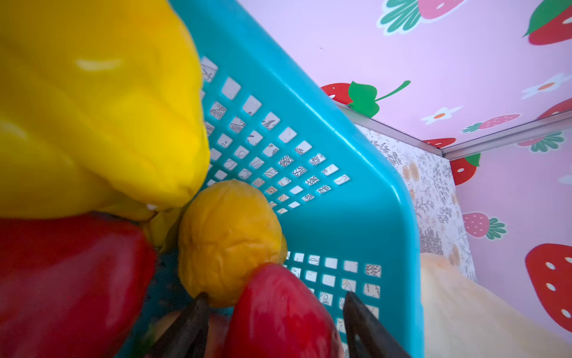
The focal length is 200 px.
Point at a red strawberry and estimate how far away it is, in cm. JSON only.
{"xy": [479, 226], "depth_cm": 55.3}
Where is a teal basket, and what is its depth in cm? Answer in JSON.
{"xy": [287, 144], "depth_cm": 9.8}
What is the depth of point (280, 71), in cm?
7.5
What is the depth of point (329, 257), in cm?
14.0
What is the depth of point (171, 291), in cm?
12.8
